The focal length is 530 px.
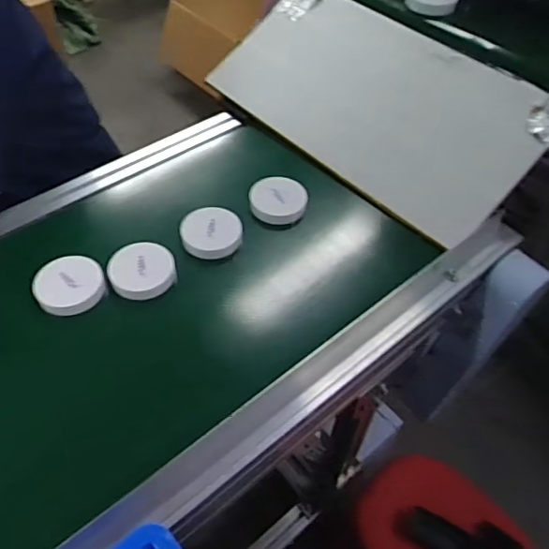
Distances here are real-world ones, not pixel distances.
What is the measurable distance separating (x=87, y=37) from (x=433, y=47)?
2153 mm

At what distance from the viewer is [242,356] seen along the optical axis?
0.721 meters

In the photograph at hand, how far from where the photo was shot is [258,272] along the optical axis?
74.6cm

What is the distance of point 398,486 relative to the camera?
3.844ft

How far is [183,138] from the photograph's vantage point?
877mm

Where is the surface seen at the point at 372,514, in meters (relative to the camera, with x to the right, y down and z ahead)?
(0.171, 0.420, 0.928)

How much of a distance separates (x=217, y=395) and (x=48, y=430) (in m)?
0.234

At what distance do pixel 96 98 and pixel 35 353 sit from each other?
2.026 metres

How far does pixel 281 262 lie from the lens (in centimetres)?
74.4

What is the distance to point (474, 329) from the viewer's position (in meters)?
0.749

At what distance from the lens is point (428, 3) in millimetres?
848

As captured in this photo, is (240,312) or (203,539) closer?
(203,539)

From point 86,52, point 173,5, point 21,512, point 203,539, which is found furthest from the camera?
point 86,52

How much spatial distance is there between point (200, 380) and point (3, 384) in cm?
26.2

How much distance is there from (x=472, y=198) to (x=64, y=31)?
2.301m

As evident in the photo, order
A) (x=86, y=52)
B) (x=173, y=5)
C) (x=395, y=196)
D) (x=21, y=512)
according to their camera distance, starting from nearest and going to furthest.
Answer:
(x=21, y=512) → (x=395, y=196) → (x=173, y=5) → (x=86, y=52)

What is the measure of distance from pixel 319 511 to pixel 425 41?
0.845m

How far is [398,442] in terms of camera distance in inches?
42.83

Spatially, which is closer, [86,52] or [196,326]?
[196,326]

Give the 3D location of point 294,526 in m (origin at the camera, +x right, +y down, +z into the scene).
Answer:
(0.039, 0.484, 1.018)

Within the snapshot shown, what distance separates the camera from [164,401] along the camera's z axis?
720 mm

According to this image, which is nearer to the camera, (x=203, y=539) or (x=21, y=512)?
(x=203, y=539)

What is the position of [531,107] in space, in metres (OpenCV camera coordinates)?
(0.348, -0.226, 0.718)
